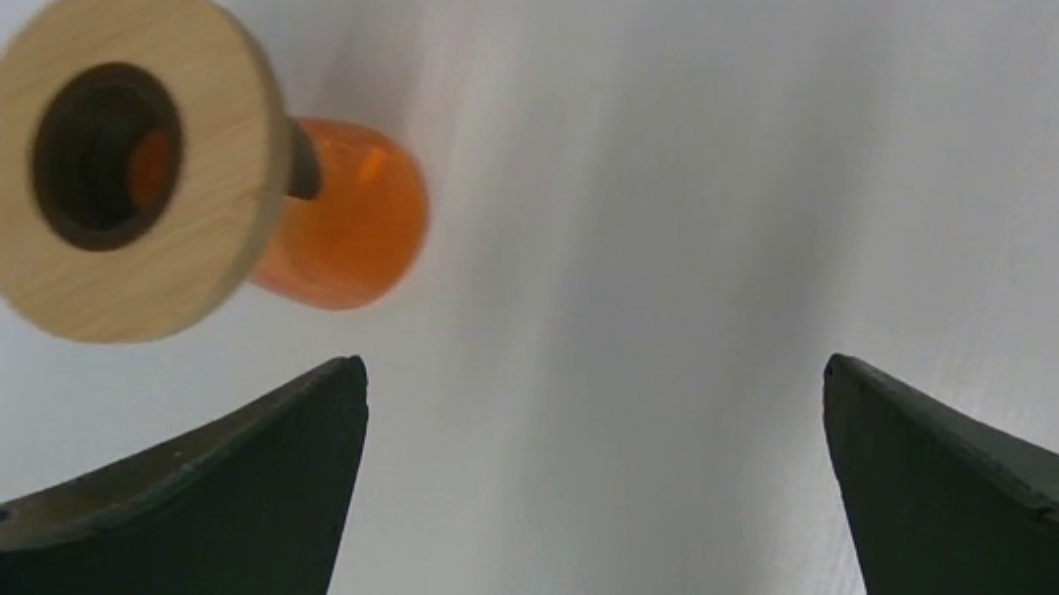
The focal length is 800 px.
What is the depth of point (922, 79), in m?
0.324
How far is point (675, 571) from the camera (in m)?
0.337
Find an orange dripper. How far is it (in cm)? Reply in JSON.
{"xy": [353, 219], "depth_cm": 32.9}
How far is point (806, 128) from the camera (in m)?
0.335
